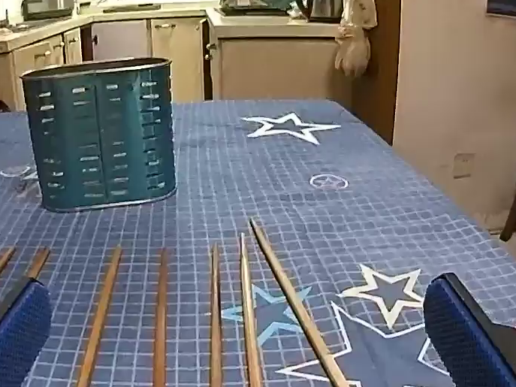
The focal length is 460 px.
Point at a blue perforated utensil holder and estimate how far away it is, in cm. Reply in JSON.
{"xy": [100, 121], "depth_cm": 43.9}
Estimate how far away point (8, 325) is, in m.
0.088
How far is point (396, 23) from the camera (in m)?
1.416
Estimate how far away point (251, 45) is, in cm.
168.3
